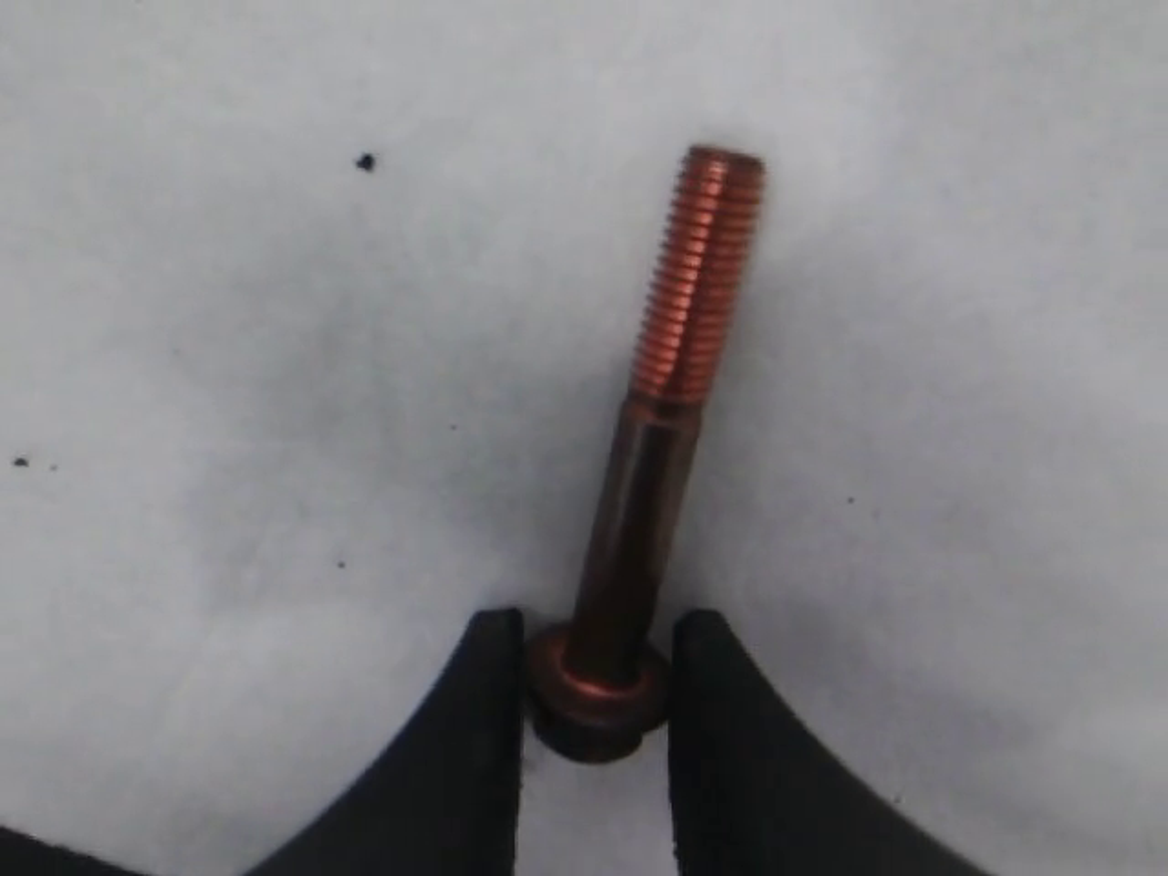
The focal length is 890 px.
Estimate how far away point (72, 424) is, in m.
0.105
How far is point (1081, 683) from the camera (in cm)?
13.3
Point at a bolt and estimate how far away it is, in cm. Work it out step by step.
Position in the image: (661, 457)
Opposite edges: (582, 762), (697, 146)
Size in pixels = sqrt((697 - 582)^2 + (762 - 146)^2) = 627 px
Actual size ≈ 7.1 cm
Depth = focal length * actual size / size in pixels = 890 * 7.1 / 627 = 10.1 cm
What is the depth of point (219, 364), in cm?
10.3
